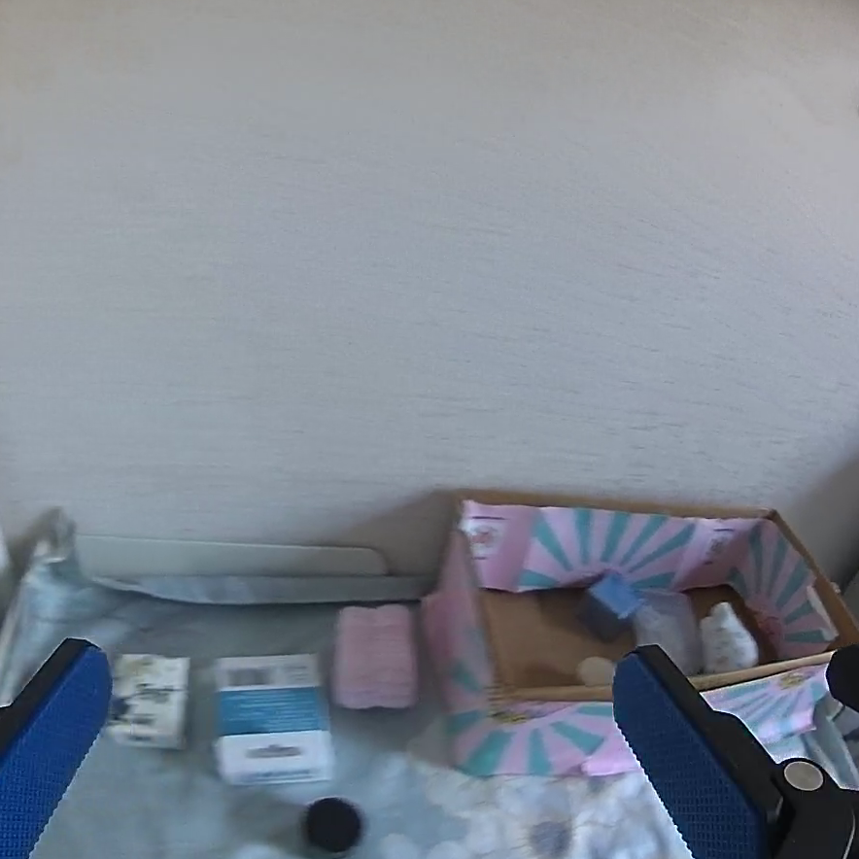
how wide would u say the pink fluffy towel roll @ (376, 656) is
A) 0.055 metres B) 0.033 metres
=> A
